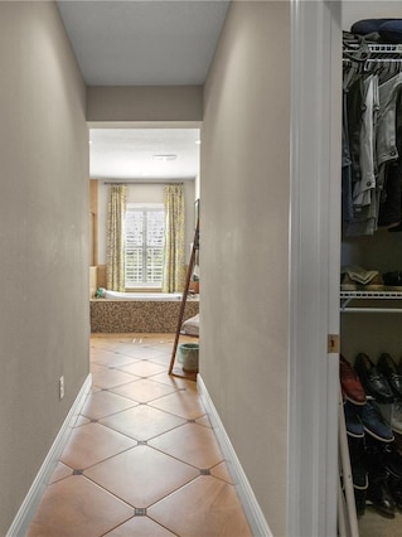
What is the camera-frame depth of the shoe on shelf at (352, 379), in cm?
173.2
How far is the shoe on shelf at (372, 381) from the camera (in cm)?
187.1
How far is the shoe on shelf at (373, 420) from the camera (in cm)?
177.8
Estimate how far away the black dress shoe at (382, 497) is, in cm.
187.0
